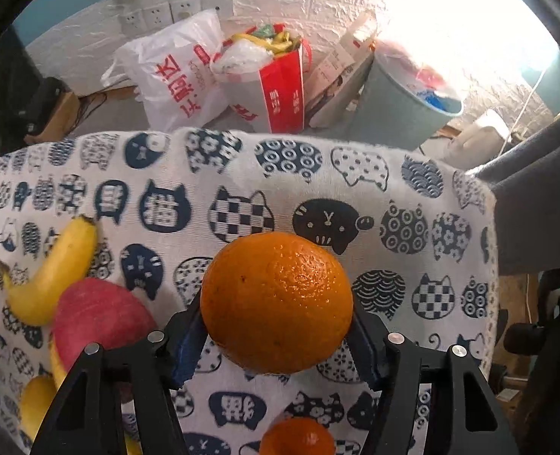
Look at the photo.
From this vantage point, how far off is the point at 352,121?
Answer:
587 mm
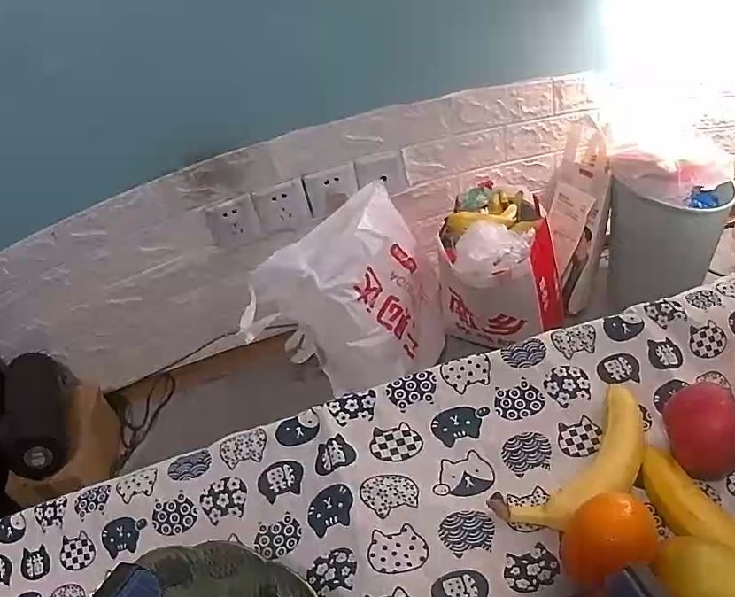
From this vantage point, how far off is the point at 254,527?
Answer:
391 mm
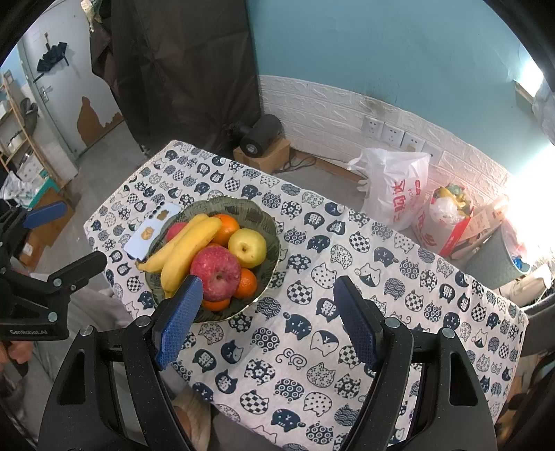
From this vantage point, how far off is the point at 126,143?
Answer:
1557 mm
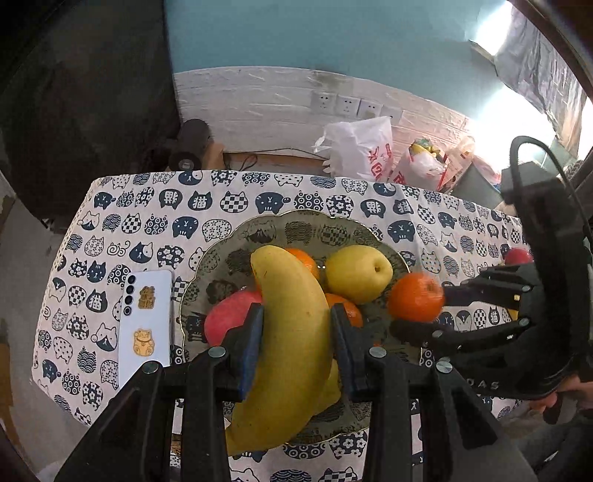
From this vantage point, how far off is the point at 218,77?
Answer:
582 mm
